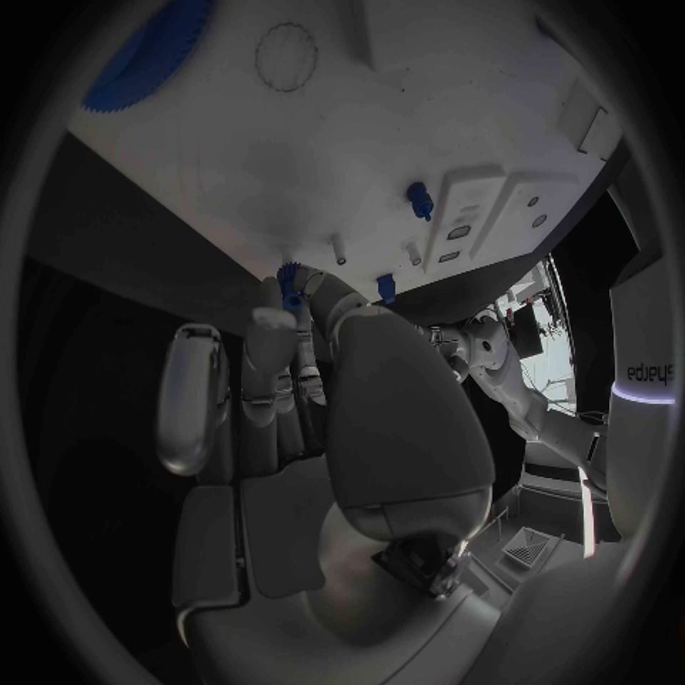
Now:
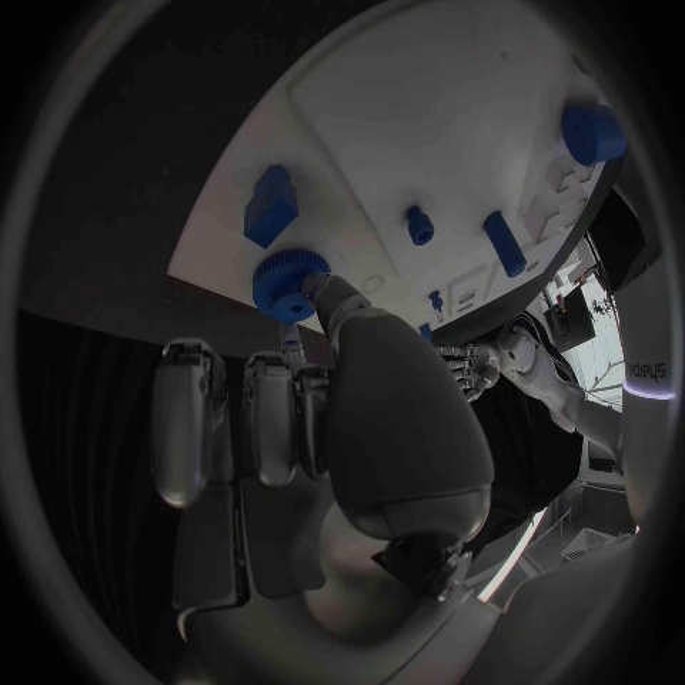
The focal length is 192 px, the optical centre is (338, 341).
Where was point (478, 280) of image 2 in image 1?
[486, 196]
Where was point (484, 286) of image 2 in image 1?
[483, 222]
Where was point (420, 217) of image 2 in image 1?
moved
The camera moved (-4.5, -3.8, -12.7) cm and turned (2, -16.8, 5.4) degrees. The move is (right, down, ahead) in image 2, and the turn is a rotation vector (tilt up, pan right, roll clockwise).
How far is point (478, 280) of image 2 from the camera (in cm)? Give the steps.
In image 1: (486, 196)
Lens distortion: too large to triangulate
Estimated depth ≈ 20.0 cm
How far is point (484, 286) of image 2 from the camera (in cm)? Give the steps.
In image 1: (483, 222)
Lens distortion: too large to triangulate
Estimated depth ≈ 22.4 cm
